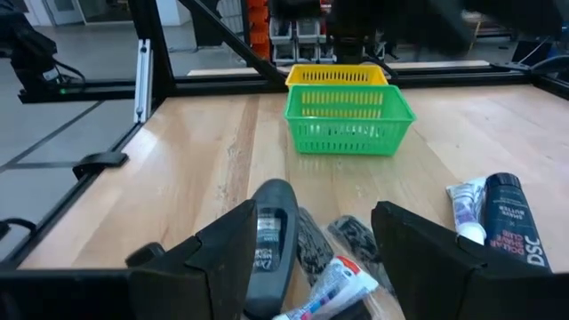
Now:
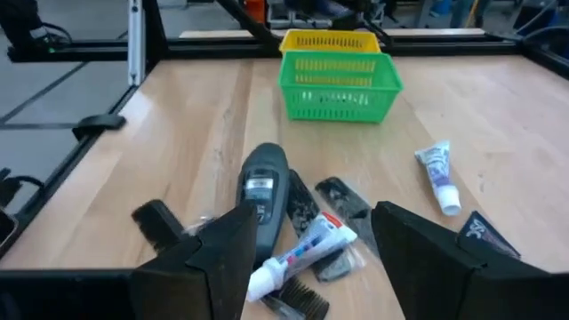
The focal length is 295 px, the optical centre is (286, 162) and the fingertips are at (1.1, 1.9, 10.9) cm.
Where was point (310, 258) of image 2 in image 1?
[327, 313]
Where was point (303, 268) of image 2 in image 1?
out of view
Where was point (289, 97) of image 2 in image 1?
[296, 130]
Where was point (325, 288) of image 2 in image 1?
out of view
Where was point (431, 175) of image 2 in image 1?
[455, 210]
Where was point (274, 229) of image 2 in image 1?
[283, 277]
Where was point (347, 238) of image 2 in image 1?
[367, 287]
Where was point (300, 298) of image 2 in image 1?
out of view
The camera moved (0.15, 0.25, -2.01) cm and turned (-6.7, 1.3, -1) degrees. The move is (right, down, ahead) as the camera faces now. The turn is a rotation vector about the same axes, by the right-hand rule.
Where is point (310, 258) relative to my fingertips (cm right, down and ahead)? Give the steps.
In image 1: (327, 313)
Lens distortion: small
Corrected for the turn = (327, 313) rotated by (6.7, -1.3, 1) degrees = (316, 272)
Disparity in y = 272 - 258 = 14 px
Pixels from centre = 272 - 162 = 110 px
Depth = (focal length × move down - pixels from centre × move ahead) / disparity = (295 × 0.25 - 110 × (-2.01)) / 14 = (73.75 - (-221.1)) / 14 = 294.85 / 14 = 21.1 cm
Right of the camera = (x - centre x) × depth / focal length = (310 - 286) × 21.1 / 295 = 1.7 cm
Down from the camera = (y - centre y) × depth / focal length = (258 - 162) × 21.1 / 295 = 6.9 cm
Offset = (right, down, depth) - fingertips = (1.7, 6.9, 21.1) - (1.1, 1.9, 10.9) = (0.6, 5.0, 10.2) cm
Is that point where the fingertips would close? no
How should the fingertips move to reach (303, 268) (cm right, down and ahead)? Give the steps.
In image 1: out of view, so can't triangulate
Depth by eye ≈ 21.7 cm
Right of the camera = (x - centre x) × depth / focal length = (303 - 286) × 21.7 / 295 = 1.3 cm
Down from the camera = (y - centre y) × depth / focal length = (268 - 162) × 21.7 / 295 = 7.8 cm
Offset = (right, down, depth) - fingertips = (1.3, 7.8, 21.7) - (1.1, 1.9, 10.9) = (0.2, 5.9, 10.8) cm
Is that point where the fingertips would close? no
